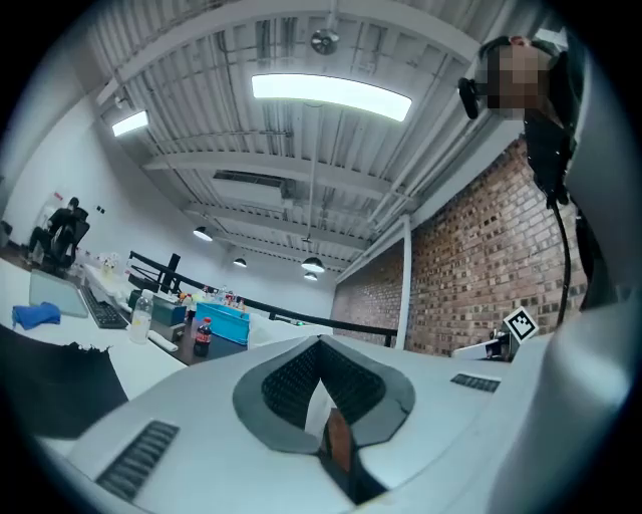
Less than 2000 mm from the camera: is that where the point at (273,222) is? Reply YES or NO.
NO
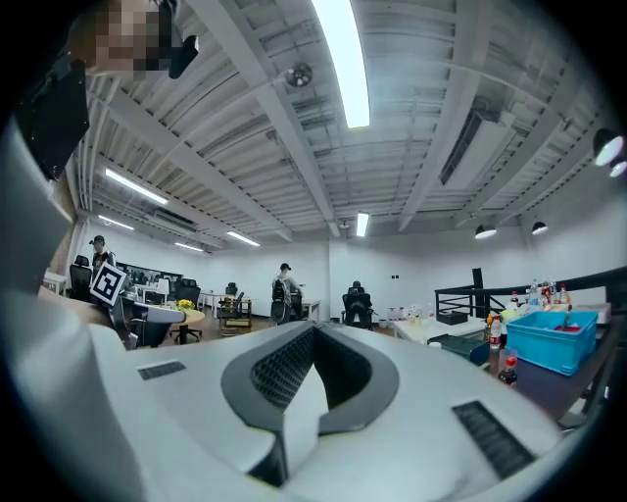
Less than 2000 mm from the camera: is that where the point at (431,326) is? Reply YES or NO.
YES
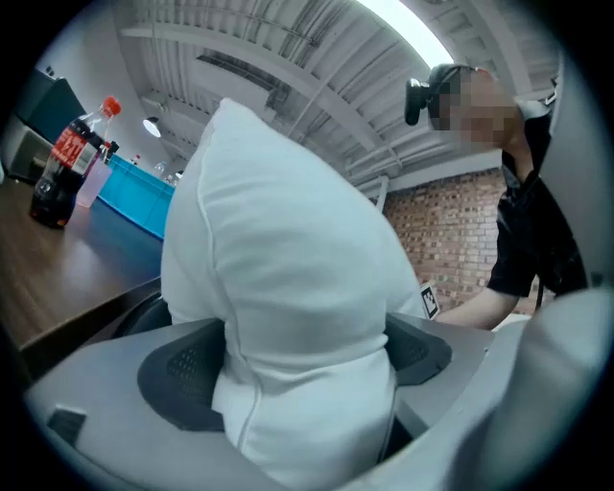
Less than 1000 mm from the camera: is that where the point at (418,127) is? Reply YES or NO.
NO
